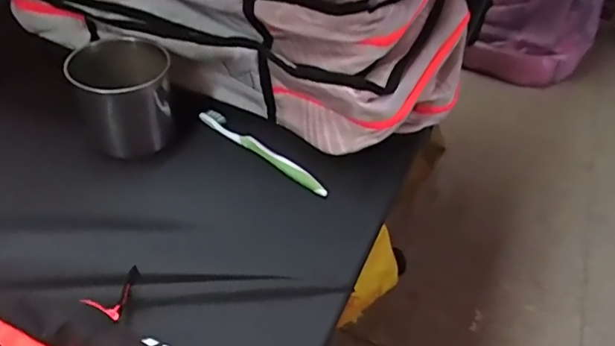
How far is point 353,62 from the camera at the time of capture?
21.44 inches

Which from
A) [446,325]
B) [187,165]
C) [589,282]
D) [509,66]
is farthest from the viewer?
[509,66]

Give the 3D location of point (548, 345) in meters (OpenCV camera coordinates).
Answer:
(0.606, 0.434, 1.312)

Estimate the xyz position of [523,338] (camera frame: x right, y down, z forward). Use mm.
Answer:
(547, 417, 1318)

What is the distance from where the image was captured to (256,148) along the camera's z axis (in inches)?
22.81

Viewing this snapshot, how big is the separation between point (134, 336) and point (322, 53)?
0.33 meters

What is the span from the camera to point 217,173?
0.56 meters

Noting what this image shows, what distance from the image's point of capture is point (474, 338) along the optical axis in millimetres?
1294

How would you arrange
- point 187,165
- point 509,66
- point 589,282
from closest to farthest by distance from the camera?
1. point 187,165
2. point 589,282
3. point 509,66

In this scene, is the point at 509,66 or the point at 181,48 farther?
the point at 509,66

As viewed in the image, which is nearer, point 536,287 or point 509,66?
point 536,287

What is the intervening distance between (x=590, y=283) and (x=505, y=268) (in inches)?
9.63

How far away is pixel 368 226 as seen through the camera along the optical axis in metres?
0.54

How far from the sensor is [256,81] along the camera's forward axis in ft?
1.88

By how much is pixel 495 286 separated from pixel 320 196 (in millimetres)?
1001

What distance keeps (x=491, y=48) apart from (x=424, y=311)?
4.297ft

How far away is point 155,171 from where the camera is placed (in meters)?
0.57

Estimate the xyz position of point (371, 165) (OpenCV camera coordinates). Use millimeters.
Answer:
(72, -8, 584)

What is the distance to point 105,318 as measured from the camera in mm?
379

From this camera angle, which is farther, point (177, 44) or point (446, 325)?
point (446, 325)

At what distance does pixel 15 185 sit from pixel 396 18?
1.402ft

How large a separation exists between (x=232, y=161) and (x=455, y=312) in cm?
95.8

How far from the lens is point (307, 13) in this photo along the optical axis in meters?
0.50
